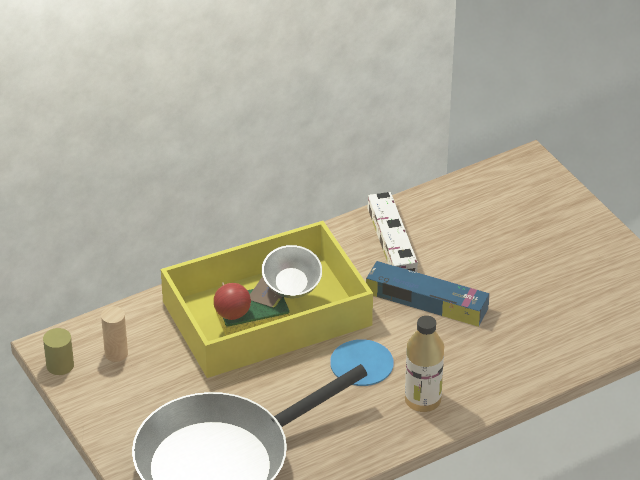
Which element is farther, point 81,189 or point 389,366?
point 81,189

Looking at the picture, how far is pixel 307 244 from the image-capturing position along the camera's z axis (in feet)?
11.91

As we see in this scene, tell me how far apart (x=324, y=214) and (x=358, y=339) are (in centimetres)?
71.8

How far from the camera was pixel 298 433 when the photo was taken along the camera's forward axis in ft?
11.00

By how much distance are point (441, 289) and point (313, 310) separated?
0.24 m

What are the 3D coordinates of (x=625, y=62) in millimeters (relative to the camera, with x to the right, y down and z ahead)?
(798, -464, 5491)

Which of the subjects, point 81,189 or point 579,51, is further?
point 579,51

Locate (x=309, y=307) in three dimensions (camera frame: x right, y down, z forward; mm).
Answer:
(-18, 114, 3565)

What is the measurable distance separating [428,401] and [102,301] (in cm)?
87.7

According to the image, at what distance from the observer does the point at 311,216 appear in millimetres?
4172

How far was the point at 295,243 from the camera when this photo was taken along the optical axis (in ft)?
11.87

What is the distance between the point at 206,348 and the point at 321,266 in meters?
0.25

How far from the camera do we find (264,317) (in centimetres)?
349.6

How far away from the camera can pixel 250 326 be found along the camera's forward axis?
11.482 feet

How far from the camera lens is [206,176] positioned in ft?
12.97

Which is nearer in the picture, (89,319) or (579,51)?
(89,319)

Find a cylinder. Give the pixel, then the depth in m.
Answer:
(58, 351), 3.412 m

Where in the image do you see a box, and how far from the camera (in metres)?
(391, 231), 3.663 metres

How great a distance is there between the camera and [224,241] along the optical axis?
13.399 ft
